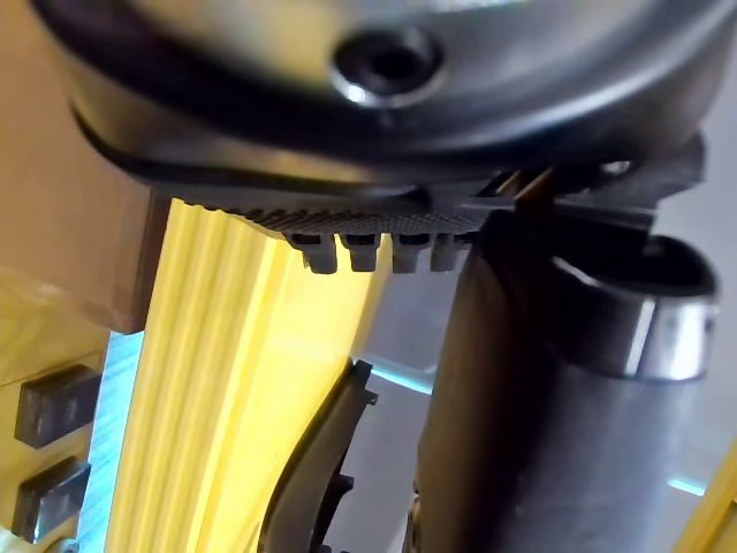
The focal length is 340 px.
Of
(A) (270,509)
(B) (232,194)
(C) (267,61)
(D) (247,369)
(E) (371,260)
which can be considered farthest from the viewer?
(A) (270,509)

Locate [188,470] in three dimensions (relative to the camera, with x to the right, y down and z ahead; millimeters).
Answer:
(-96, 87, 168)

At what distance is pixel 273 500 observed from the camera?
323 mm

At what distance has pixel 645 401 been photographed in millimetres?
44

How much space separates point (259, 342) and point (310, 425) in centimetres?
26.2

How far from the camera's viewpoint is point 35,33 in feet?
0.583

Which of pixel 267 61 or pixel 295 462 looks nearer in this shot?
pixel 267 61

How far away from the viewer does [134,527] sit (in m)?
0.185

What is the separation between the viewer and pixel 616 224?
0.178 feet

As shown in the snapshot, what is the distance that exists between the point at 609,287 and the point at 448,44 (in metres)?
0.034

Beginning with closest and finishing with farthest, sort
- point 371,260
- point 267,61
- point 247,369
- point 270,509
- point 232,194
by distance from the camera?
1. point 267,61
2. point 232,194
3. point 371,260
4. point 247,369
5. point 270,509

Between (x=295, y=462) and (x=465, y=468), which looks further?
(x=295, y=462)

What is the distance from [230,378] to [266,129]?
5.19 inches

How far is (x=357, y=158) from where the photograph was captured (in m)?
0.049

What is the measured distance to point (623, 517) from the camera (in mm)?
50

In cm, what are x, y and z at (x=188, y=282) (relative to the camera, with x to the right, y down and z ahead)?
(-8.1, -0.4, 14.2)

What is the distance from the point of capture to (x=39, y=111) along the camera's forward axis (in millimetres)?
184

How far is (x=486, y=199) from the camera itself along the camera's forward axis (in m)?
0.064

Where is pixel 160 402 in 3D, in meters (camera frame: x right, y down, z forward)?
(-0.103, 0.050, 0.159)

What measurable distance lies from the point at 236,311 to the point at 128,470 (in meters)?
0.111

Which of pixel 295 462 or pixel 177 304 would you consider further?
pixel 295 462

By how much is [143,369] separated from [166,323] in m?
0.027

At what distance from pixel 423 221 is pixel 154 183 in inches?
2.03
